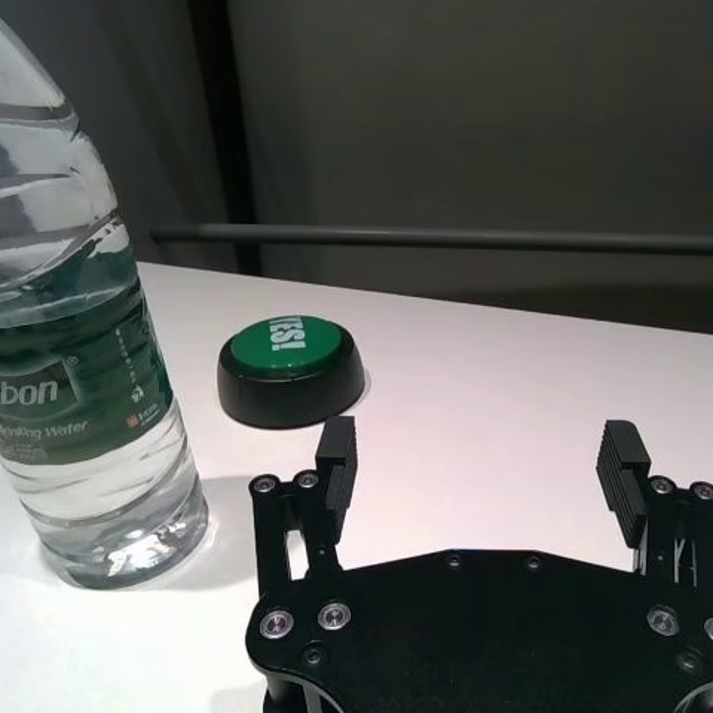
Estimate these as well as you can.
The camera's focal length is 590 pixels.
Input: Between the bottle and the small dark-green round button located at (x=290, y=370), which is at greater depth?
Output: The small dark-green round button
Input: Judging by the image, how wide do you think the small dark-green round button located at (x=290, y=370) is? No need to be exact.
Output: 8 centimetres
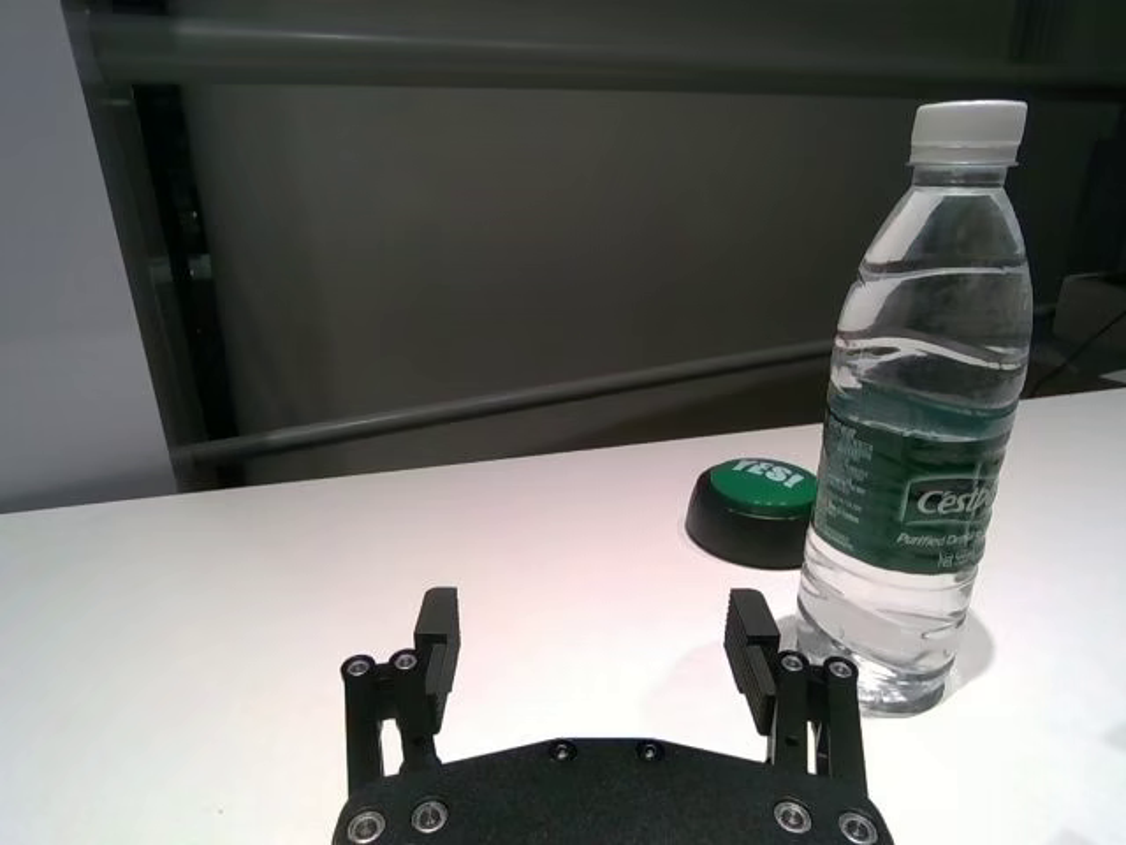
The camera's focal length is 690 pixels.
Input: Between the small dark-green round button and the bottle, which is at greater depth?
Output: The small dark-green round button
